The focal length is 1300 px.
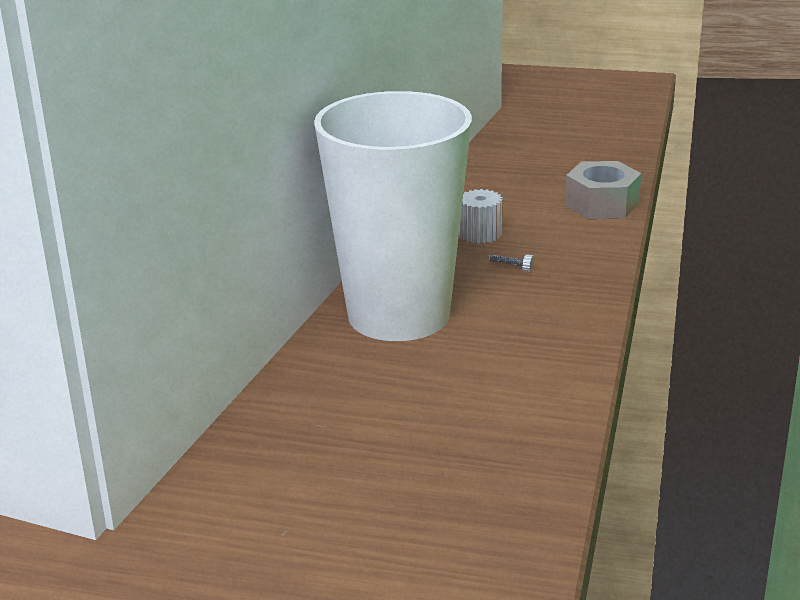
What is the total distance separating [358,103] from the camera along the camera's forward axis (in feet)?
2.129

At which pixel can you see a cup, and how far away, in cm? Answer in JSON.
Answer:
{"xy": [395, 206], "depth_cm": 60.6}

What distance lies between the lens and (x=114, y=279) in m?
0.498

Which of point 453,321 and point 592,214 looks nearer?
point 453,321

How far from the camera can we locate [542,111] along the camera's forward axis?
0.920 m

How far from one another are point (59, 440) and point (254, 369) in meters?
0.138

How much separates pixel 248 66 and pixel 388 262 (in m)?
0.118

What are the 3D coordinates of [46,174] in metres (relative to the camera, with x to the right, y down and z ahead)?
(-0.123, -0.044, 0.452)

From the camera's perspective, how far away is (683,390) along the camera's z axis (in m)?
2.166

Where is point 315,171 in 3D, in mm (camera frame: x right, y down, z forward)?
(-42, -64, 652)

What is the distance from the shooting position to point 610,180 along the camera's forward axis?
30.98 inches

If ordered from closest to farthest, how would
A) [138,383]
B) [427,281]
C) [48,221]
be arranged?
[48,221]
[138,383]
[427,281]

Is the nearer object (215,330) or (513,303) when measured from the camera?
(215,330)

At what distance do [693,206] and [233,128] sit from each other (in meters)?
2.326

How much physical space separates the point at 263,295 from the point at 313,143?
0.269 ft

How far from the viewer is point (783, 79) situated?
3443 millimetres

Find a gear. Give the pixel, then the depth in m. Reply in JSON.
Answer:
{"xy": [481, 216], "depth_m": 0.736}

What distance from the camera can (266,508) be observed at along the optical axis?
53.8 cm

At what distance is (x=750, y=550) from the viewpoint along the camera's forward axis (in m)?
1.812
